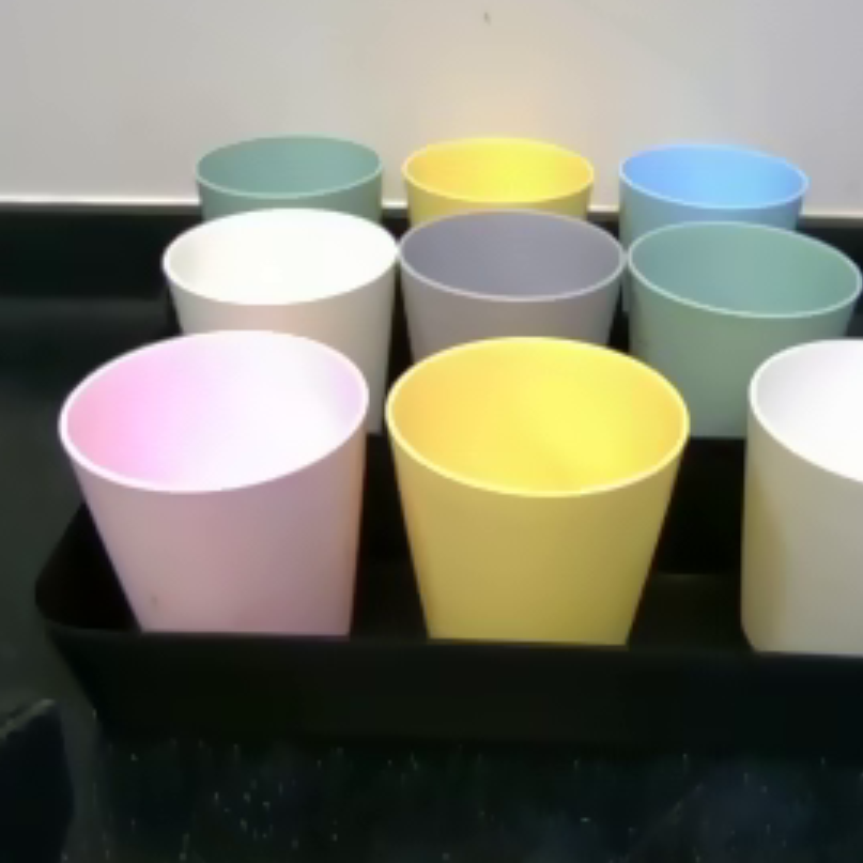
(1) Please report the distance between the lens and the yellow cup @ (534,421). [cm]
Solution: 29.1 cm.
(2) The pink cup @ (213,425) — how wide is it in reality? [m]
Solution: 0.065 m.
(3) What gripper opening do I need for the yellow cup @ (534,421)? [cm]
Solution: 6.4 cm.
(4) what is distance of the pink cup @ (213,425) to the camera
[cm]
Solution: 28.1 cm.
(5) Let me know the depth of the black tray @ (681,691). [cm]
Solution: 25.9 cm.
